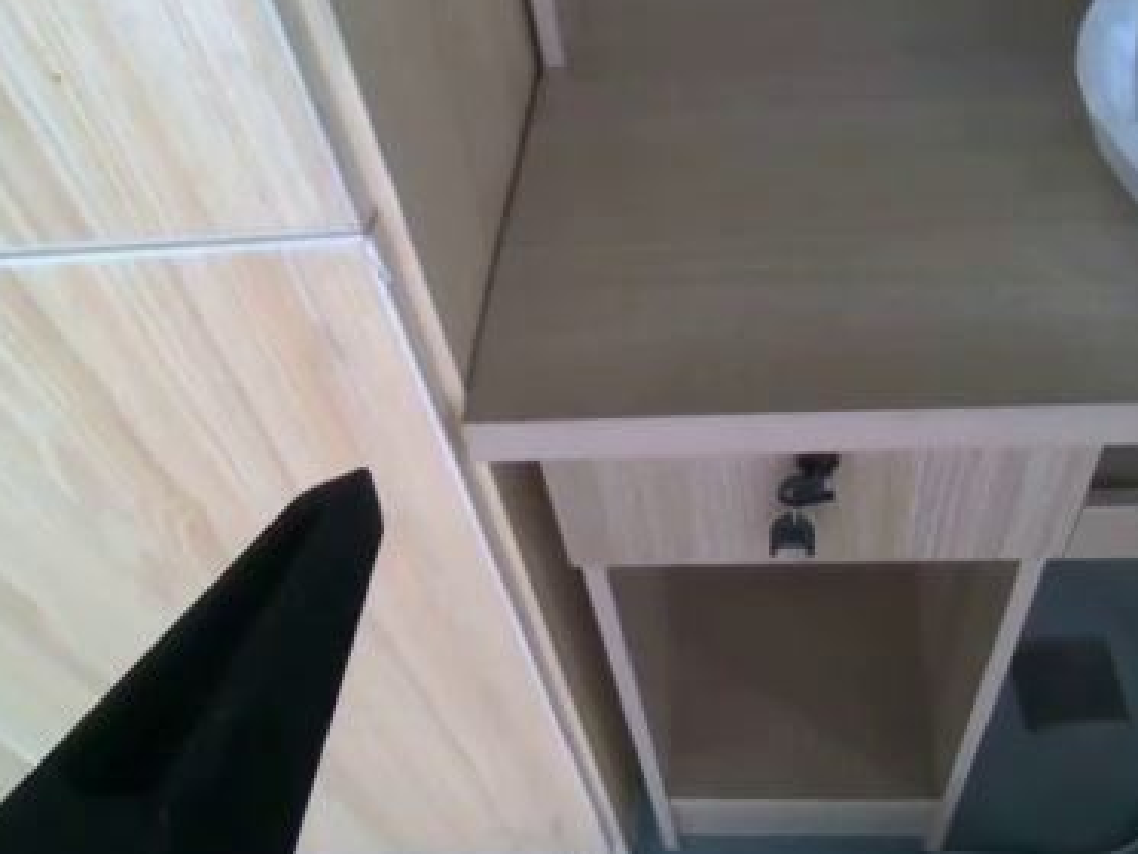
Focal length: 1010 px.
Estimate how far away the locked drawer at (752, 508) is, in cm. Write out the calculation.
Physical size ≈ 28.5 cm
Edges: (557, 512), (1082, 502)
Apparent size = sqrt((1082 - 557)^2 + (512 - 502)^2) = 525 px
Distance from the camera = focal length * physical size / apparent size = 1010 * 28.5 / 525 = 54.8 cm
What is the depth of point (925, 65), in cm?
64.8
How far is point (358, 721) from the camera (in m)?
0.730
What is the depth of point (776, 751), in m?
0.975
